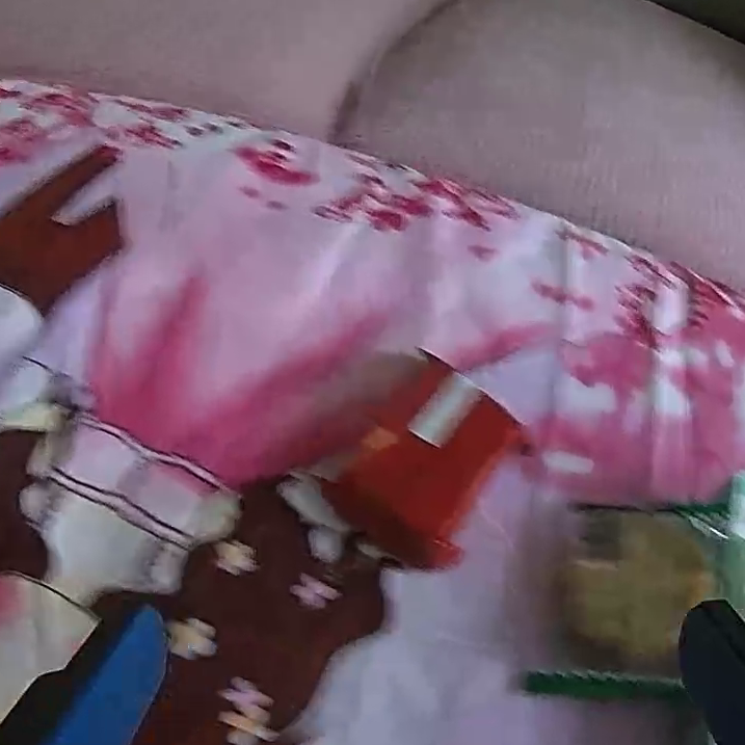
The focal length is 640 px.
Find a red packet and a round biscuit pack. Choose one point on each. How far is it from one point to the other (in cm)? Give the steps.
Red packet: pixel (421, 467), depth ≈ 21.3 cm
Round biscuit pack: pixel (634, 581), depth ≈ 20.3 cm
Gap in the image plane ≈ 8.2 cm
Depth gap = 21.3 - 20.3 = 1.0 cm
Straight-line distance = √(gap in the image plane² + depth gap²) = √(8.2² + 1.0²) = 8.3 cm
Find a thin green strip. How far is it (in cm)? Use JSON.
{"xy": [603, 685], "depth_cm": 19.3}
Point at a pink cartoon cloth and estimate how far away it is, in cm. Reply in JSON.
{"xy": [233, 295], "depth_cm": 26.2}
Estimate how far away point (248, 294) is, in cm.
26.4
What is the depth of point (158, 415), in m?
0.225
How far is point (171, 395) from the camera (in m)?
0.231
